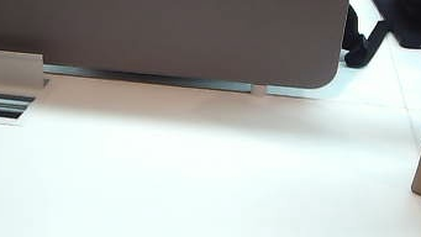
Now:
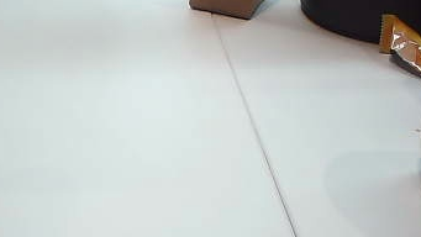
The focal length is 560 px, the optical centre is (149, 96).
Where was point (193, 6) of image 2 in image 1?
[415, 191]
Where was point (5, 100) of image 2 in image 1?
out of view
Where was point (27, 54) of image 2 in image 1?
[260, 231]
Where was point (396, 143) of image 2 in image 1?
out of view
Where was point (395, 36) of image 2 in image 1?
out of view
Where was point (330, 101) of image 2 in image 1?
out of view
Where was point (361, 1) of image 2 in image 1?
out of view
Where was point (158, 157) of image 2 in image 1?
out of view
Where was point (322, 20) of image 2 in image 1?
out of view
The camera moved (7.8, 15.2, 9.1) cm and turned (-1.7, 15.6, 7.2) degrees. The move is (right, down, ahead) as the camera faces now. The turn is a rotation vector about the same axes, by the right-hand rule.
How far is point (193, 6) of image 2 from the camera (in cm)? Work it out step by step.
Same point in image 1: (415, 191)
Lens distortion: small
Without the rotation = (415, 191) rotated by (1.7, -15.6, -7.2) degrees = (253, 145)
Disparity in y = 145 − 6 = 139 px
Pixels from centre = 145 − 96 = 49 px
Depth = (focal length × move down − pixels from centre × move ahead) ÷ disparity = (560 × 15.2 − 49 × 9.1) ÷ 139 = (8512 − 445.9) ÷ 139 = 8066.1 ÷ 139 = 58.0 cm
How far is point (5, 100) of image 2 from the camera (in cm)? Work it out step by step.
Same point in image 1: out of view, so can't triangulate
Depth by eye ≈ 42.9 cm
